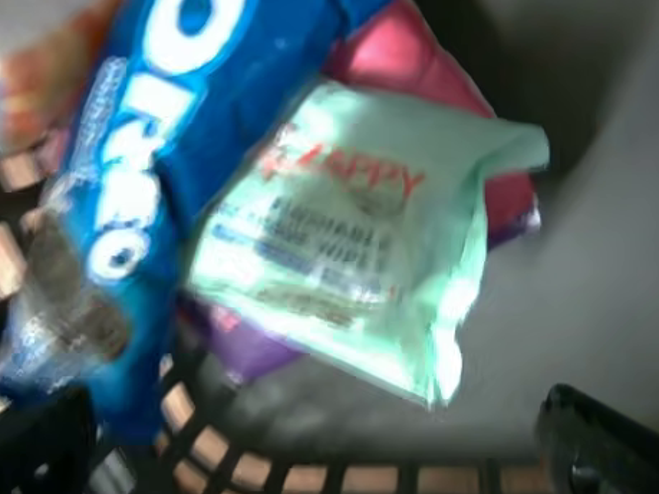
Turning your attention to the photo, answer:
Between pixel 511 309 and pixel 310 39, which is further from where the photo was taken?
pixel 511 309

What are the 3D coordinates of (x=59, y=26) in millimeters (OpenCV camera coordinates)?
(-65, -53, 109)

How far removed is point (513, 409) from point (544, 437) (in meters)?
0.130

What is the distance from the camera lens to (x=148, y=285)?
120 millimetres

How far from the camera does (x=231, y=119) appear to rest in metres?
0.102

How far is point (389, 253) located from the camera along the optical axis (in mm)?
110

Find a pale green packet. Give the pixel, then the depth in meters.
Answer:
[369,244], 0.111 meters

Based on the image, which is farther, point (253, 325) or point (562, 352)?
point (562, 352)

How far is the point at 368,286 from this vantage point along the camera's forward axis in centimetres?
11.3

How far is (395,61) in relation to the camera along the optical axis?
0.373 ft

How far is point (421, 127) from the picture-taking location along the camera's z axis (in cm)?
11.0

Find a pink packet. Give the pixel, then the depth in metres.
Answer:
(405, 61), 0.114 metres

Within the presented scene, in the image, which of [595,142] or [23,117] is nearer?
[23,117]

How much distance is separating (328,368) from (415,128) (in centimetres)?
15.4

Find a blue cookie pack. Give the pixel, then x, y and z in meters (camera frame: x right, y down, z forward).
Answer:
[138, 201], at (-0.044, -0.010, 0.106)

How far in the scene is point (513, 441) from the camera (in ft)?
0.710

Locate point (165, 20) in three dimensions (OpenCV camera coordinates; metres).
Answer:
(-0.035, -0.048, 0.096)

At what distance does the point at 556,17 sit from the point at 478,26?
0.025m

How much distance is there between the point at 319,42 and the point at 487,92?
0.096 m

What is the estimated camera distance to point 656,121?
0.539ft
